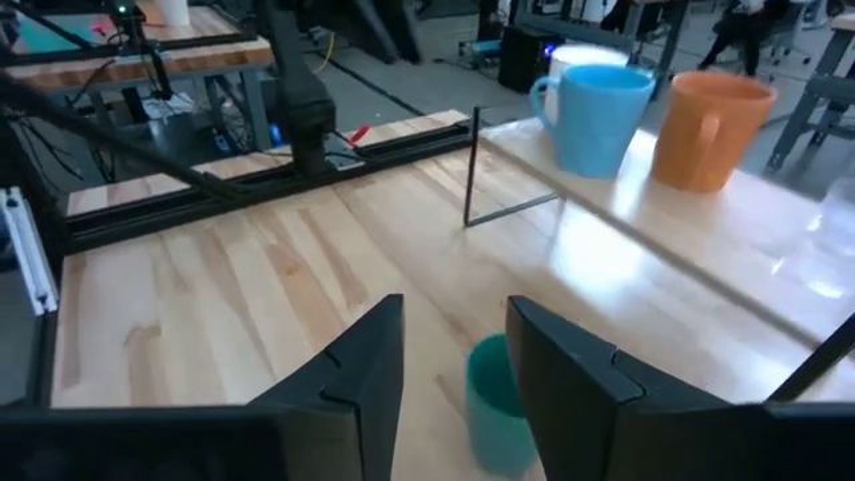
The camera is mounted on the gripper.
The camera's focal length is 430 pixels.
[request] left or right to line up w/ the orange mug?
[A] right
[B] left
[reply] A
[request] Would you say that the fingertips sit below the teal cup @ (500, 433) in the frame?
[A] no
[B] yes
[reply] A
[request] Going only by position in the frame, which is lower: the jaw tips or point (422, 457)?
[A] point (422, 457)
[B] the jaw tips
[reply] A
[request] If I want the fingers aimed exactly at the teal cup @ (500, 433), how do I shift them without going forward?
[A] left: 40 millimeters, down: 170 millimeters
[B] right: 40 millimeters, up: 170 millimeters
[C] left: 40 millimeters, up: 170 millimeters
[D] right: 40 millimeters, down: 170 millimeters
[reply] D
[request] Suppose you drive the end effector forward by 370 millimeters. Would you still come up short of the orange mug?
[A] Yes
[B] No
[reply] B
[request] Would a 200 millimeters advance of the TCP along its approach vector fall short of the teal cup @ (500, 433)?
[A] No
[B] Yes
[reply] A
